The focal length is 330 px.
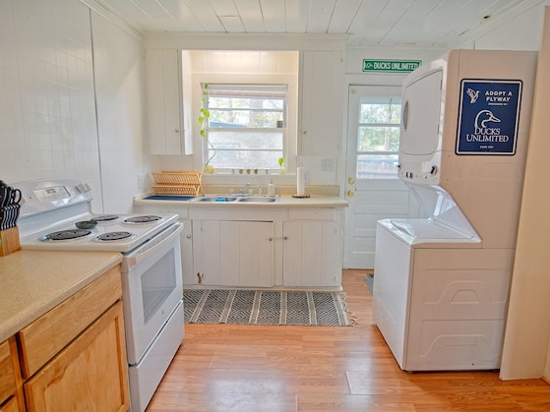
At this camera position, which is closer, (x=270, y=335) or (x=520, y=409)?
(x=520, y=409)

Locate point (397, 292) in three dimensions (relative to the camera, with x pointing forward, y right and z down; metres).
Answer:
(2.04, 0.77, 0.54)

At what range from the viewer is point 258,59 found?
3.37 metres

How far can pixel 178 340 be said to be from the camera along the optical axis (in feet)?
7.25

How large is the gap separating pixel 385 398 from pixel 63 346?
156 cm

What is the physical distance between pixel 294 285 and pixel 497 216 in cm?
183

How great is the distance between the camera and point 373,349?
2228 millimetres

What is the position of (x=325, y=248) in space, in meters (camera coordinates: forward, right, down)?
(3.05, 0.46, 0.39)

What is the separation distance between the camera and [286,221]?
119 inches

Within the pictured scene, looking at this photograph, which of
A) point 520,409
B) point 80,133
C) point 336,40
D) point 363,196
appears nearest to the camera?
point 520,409

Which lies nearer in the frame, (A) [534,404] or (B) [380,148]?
(A) [534,404]

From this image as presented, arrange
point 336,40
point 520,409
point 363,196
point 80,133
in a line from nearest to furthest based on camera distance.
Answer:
point 520,409 < point 80,133 < point 336,40 < point 363,196

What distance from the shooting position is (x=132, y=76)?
2949 millimetres

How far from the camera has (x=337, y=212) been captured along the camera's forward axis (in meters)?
3.01

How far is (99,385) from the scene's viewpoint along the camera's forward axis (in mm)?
1352

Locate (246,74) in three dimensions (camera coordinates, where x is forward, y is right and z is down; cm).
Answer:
(339, -29, -134)

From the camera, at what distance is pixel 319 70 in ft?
10.1

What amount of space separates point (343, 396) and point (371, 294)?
1.41 metres

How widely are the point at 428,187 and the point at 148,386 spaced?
1.91 meters

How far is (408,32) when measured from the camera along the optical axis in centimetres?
294

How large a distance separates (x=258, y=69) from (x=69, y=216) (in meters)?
2.25

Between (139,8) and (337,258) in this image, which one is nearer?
(139,8)

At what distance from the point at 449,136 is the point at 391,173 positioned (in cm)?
187
